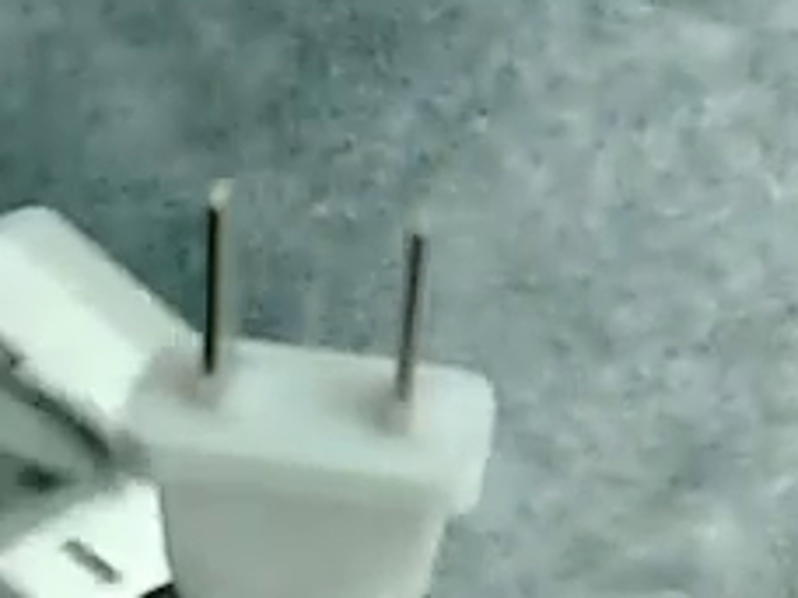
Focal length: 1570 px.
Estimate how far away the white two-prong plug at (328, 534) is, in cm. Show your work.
Physical span ≈ 2.0 cm
Edges: (149, 468), (431, 573)
Span in pixels = √((431 − 149)² + (573 − 468)²) = 301 px
Distance from the camera = focal length × physical span / span in pixels = 1570 × 2.0 / 301 = 10.4 cm
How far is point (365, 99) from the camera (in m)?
0.18
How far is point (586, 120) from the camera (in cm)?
17.9
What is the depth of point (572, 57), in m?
0.18
